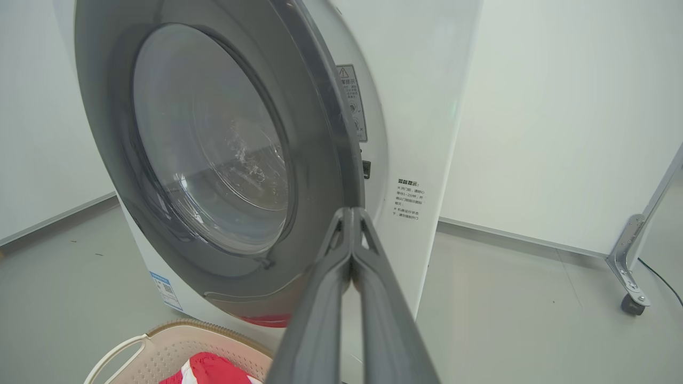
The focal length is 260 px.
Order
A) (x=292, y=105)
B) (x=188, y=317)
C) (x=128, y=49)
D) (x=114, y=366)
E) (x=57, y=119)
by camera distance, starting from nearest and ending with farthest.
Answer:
(x=292, y=105)
(x=128, y=49)
(x=114, y=366)
(x=188, y=317)
(x=57, y=119)

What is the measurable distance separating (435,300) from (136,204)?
2.164 feet

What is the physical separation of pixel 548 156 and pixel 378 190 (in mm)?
642

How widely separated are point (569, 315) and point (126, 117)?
0.982 metres

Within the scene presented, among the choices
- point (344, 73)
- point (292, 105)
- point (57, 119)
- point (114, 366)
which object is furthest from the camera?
point (57, 119)

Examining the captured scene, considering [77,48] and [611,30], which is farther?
[611,30]

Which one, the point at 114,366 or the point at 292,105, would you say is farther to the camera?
the point at 114,366

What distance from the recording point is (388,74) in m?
0.216

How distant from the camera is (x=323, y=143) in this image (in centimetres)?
17.8

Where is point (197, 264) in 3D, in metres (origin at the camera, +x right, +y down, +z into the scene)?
(-0.207, 0.107, 0.378)

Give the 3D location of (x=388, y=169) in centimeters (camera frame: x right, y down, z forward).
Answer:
(4.7, -2.1, 25.3)

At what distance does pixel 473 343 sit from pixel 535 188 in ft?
1.488

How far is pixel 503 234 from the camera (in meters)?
0.819

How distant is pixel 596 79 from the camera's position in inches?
21.98

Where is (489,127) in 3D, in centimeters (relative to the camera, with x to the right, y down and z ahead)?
(39.8, -17.0, 69.2)

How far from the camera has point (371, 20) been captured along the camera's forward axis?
7.98 inches

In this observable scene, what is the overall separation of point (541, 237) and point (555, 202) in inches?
4.79

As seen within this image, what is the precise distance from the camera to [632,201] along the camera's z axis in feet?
2.090

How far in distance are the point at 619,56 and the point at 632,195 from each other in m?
0.350

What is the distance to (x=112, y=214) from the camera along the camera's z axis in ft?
3.093

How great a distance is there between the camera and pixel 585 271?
0.759 meters

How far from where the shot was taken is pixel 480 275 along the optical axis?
0.738 m

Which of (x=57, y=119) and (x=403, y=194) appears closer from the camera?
(x=403, y=194)
